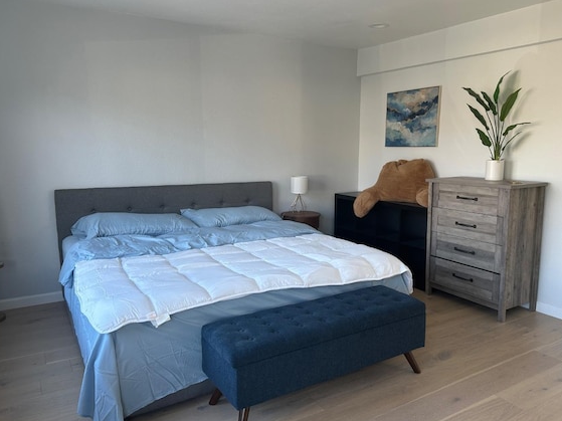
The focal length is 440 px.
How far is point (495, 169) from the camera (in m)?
3.402
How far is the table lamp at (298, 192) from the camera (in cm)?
443.4
